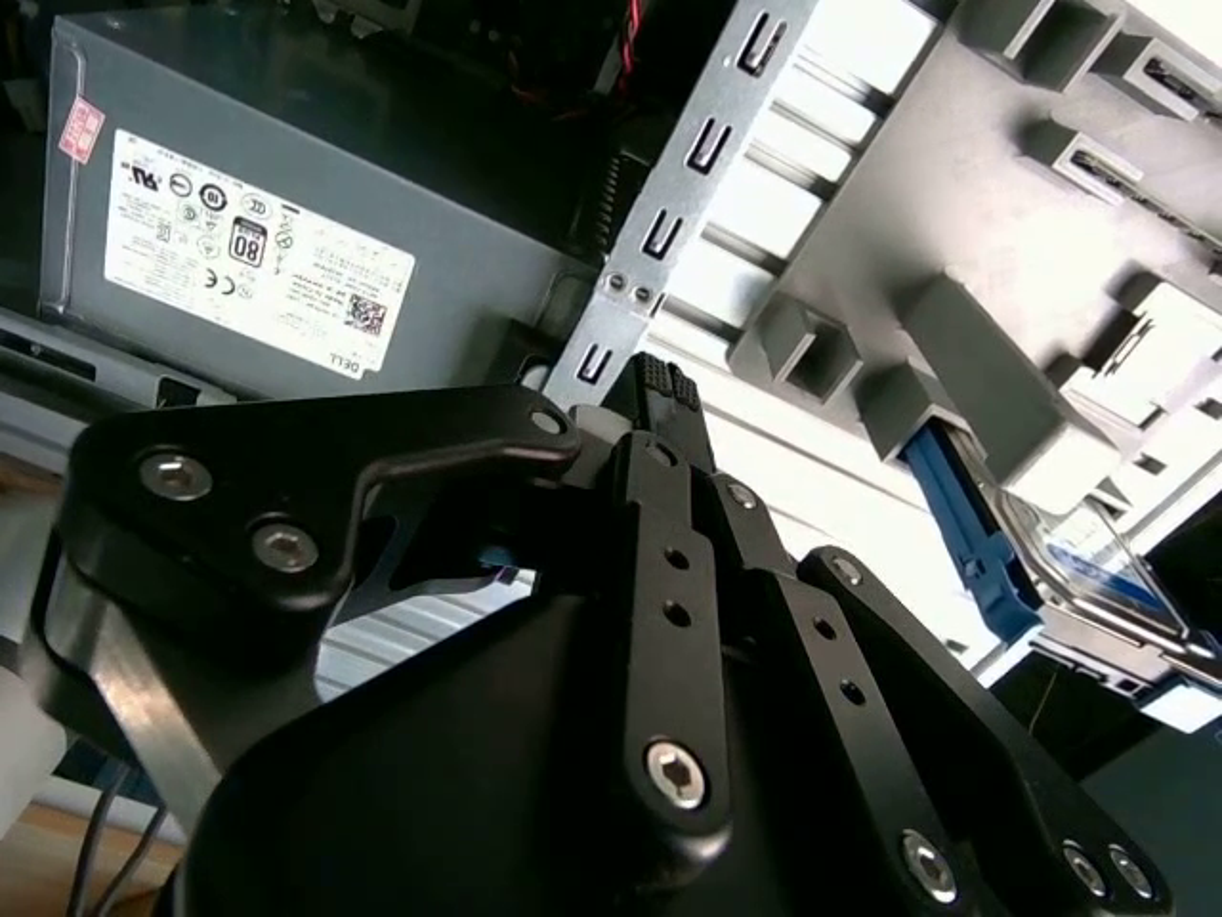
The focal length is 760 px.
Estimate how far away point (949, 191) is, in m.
0.330
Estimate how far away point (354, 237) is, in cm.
19.6
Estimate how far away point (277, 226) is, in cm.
19.5
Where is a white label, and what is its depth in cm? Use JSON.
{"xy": [201, 239], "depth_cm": 19.8}
